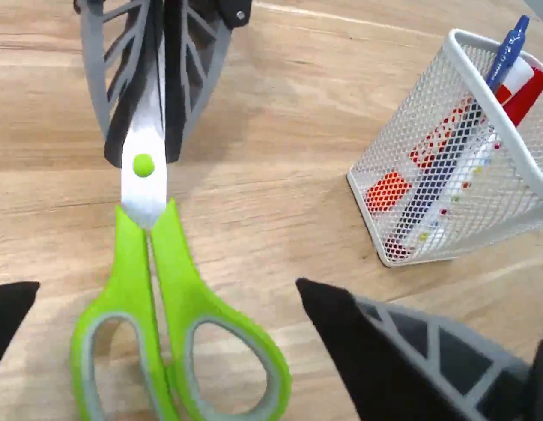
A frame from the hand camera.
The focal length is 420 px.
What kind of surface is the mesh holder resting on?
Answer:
A light wooden surface
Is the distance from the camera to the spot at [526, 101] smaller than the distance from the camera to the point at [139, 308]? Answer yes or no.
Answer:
no
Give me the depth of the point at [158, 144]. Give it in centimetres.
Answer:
15.2cm
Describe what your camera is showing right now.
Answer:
A pair of green-handled scissors is held by its blades in a dark gripper, with a white mesh holder of pens and markers nearby on a wooden surface.
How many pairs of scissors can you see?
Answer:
There is one pair of scissors.
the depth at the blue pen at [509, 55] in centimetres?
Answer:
22.0cm
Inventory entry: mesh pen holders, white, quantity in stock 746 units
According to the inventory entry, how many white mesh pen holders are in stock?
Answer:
The entry lists 746 units in stock.
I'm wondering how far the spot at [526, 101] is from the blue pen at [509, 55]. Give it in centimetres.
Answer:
3.7cm
